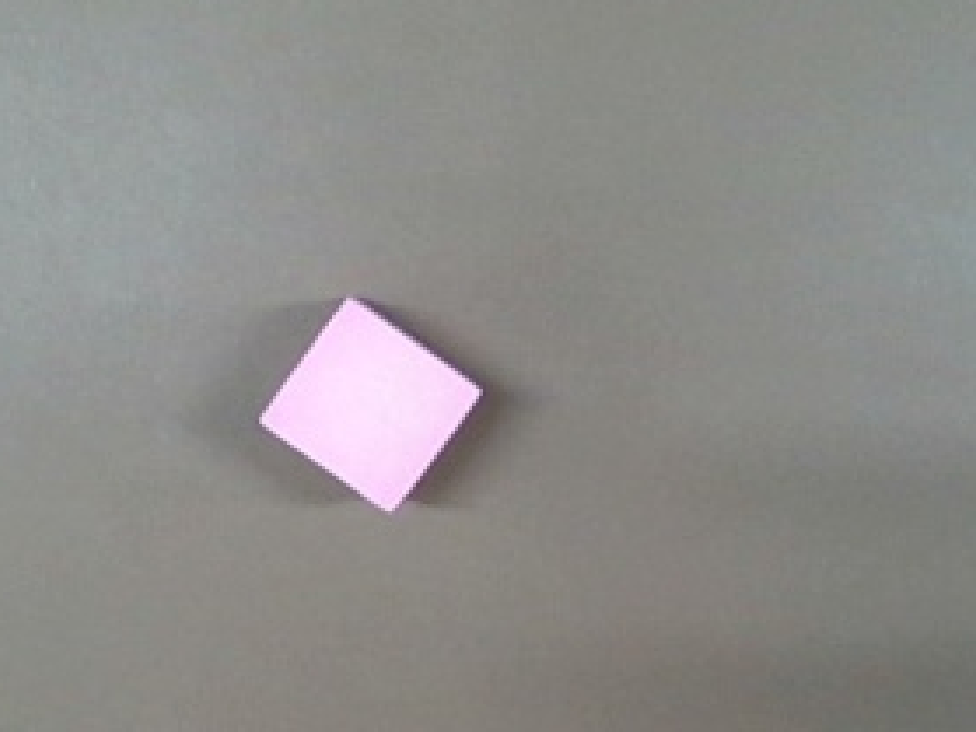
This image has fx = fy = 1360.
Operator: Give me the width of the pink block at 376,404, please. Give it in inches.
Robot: Something like 2.4 inches.
